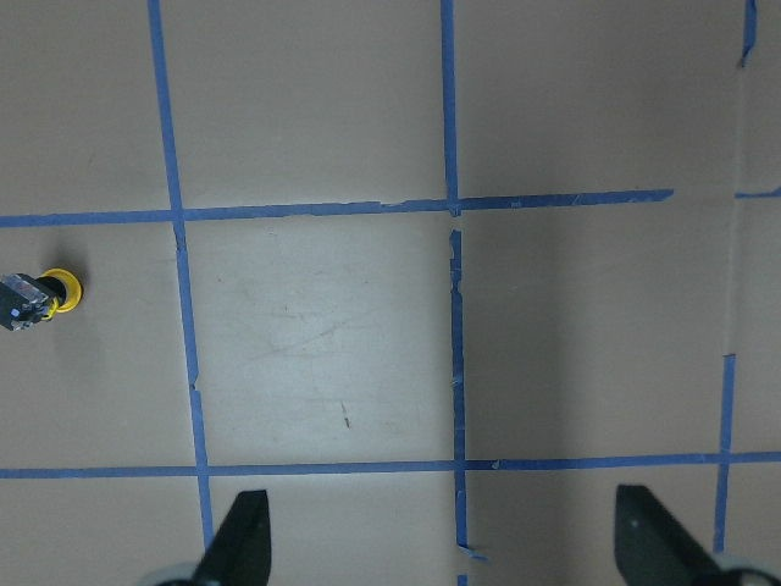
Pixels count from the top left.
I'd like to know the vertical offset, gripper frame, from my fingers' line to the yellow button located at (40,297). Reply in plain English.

24 millimeters up in the wrist view.

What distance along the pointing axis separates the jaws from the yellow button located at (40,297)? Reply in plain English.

Approximately 298 millimeters.

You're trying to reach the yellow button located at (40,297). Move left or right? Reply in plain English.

Confirmed: left.

